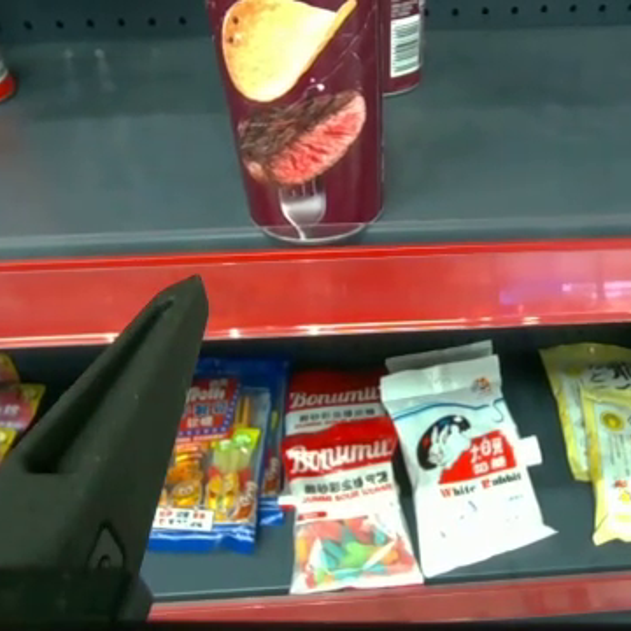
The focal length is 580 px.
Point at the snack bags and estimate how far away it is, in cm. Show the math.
Location: (472, 482)
Opposite edges: (423, 354), (490, 557)
Apparent span = sqrt((490 - 423)^2 + (557 - 354)^2) = 214 px
Physical span: about 24.0 cm
Depth = focal length * physical span / apparent span = 580 * 24.0 / 214 = 65.0 cm
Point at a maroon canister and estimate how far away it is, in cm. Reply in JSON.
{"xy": [302, 114], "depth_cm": 22.0}
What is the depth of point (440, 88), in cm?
39.3
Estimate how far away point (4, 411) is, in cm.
69.8
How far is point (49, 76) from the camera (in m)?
0.42
